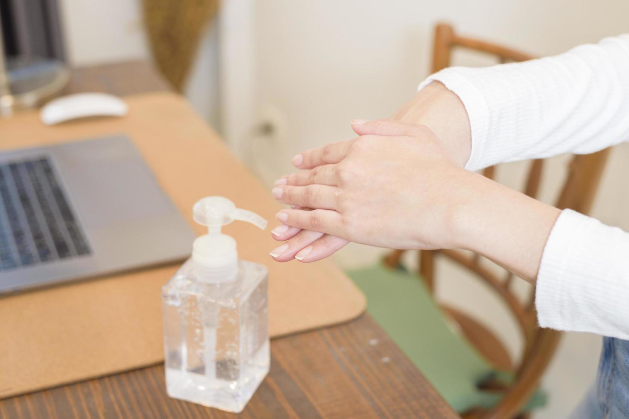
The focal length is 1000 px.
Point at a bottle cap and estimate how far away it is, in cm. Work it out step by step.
Position in the image: (217, 242)
Edges: (211, 282), (226, 198)
Size in the image = √((226 − 211)² + (282 − 198)²) = 85 px
Real size ≈ 6.4 cm
Distance from the camera = focal length × real size ÷ size in the image = 1000 × 6.4 ÷ 85 = 75.3 cm
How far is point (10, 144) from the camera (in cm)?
114.0
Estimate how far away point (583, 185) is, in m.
1.088
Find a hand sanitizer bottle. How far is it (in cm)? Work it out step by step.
Position in the image: (216, 315)
Edges: (212, 405), (220, 196)
Size in the image = √((220 − 212)² + (405 − 196)²) = 209 px
Real size ≈ 16.1 cm
Distance from the camera = focal length × real size ÷ size in the image = 1000 × 16.1 ÷ 209 = 77.0 cm
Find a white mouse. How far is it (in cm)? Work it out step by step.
Position in the image: (82, 107)
Edges: (40, 112), (125, 103)
Size in the image = √((125 − 40)² + (112 − 103)²) = 85 px
Real size ≈ 10.5 cm
Distance from the camera = focal length × real size ÷ size in the image = 1000 × 10.5 ÷ 85 = 123.5 cm
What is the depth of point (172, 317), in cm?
76.8
